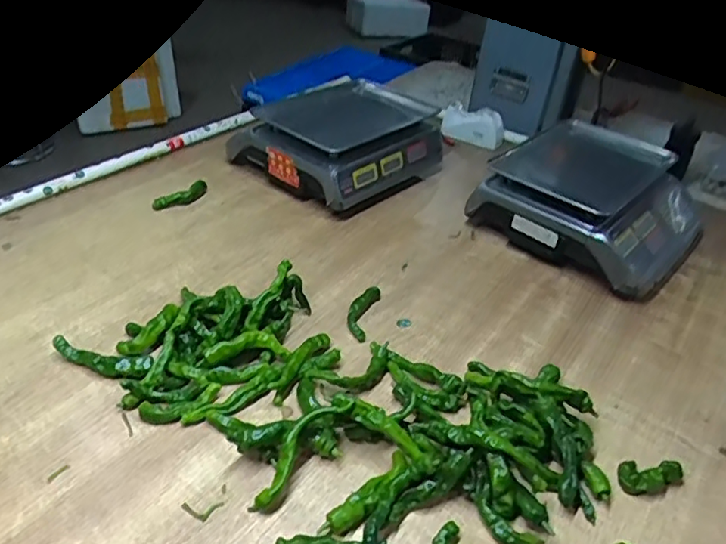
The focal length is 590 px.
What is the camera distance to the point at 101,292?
0.903 m

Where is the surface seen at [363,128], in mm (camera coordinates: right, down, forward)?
(1, -343, 1414)

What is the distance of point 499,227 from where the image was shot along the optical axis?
44.01 inches

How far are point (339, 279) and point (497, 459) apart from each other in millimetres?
428

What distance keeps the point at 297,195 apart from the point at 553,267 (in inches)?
20.18

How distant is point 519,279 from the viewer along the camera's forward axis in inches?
40.98

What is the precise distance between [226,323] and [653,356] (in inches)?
24.71

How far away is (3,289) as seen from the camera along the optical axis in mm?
882

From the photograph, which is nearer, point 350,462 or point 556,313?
point 350,462

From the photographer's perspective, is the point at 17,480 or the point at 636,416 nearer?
the point at 17,480

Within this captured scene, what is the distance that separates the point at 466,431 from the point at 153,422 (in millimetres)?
364

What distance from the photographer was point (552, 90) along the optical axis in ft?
5.116

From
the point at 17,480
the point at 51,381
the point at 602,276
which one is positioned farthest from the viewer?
the point at 602,276

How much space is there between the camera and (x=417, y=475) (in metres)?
0.631

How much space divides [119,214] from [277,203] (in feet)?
0.966

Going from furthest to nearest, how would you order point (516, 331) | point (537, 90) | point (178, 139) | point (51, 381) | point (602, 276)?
1. point (537, 90)
2. point (178, 139)
3. point (602, 276)
4. point (516, 331)
5. point (51, 381)

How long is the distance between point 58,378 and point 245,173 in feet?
2.077

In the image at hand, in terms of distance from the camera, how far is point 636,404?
2.631 ft

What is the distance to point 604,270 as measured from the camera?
3.351 ft

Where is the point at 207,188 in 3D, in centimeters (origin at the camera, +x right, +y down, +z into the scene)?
(-31.3, -16.8, 119.8)

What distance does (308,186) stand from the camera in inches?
45.28

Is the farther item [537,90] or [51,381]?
[537,90]

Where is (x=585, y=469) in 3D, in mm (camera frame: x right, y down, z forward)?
(253, 225, 677)
